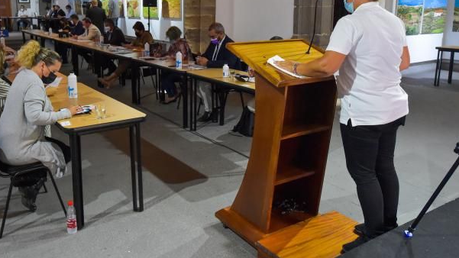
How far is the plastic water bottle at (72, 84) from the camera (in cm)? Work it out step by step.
Opposite edges: (71, 72), (73, 99)
Physical span ~ 24.1 cm
Span in the image = sqrt((73 - 71)**2 + (99 - 72)**2) = 27 px
Focal length ~ 400 px
Distance from the camera = focal length * physical span / span in the image = 400 * 24.1 / 27 = 357.0 cm
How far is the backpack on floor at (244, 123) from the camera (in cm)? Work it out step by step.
Opposite edges: (253, 110), (239, 134)
Physical span ~ 33.4 cm
Span in the image = sqrt((253 - 239)**2 + (134 - 110)**2) = 28 px
Distance from the camera = focal length * physical span / span in the image = 400 * 33.4 / 28 = 477.1 cm
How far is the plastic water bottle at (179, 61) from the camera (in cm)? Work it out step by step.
Opposite edges: (178, 51), (178, 69)
Physical span ~ 23.3 cm
Span in the image = 69 - 51 = 18 px
Distance from the camera = focal length * physical span / span in the image = 400 * 23.3 / 18 = 517.8 cm
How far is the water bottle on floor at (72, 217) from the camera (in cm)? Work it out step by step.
Opposite edges: (69, 200), (72, 234)
Physical span ~ 23.7 cm
Span in the image = sqrt((72 - 69)**2 + (234 - 200)**2) = 34 px
Distance from the camera = focal length * physical span / span in the image = 400 * 23.7 / 34 = 278.8 cm
